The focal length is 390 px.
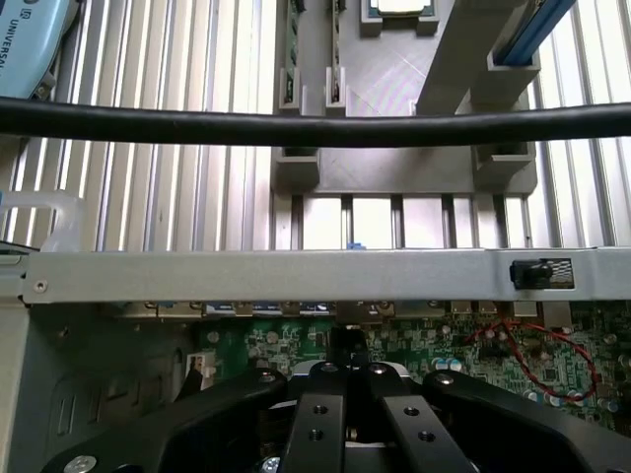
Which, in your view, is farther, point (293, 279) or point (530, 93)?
point (530, 93)

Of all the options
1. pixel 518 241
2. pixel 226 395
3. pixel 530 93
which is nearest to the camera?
pixel 226 395

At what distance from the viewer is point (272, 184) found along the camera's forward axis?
12.30 inches

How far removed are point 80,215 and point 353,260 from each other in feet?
0.426

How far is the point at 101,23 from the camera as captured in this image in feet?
1.145

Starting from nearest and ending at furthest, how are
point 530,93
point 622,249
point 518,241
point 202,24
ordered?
point 622,249 < point 518,241 < point 530,93 < point 202,24

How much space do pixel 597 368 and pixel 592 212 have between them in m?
0.118

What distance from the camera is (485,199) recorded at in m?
0.304

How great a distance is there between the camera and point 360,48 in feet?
1.077

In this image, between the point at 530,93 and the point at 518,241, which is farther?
the point at 530,93

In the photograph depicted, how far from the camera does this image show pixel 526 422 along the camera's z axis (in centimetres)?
8.5

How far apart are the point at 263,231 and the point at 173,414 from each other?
0.222 m

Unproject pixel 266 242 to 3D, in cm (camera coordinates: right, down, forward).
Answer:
(-3.7, 0.1, 30.3)

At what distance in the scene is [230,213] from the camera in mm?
309

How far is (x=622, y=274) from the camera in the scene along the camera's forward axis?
121mm

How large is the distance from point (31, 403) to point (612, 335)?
0.325 meters

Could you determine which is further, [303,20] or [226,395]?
[303,20]

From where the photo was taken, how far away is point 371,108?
1.039 feet

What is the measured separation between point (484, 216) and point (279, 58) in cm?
21.6

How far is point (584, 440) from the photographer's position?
0.252 feet

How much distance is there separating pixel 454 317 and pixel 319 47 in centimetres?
24.4

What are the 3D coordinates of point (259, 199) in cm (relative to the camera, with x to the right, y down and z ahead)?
(-4.4, -3.3, 31.1)

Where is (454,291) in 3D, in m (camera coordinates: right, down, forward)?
(0.044, 0.016, 0.122)
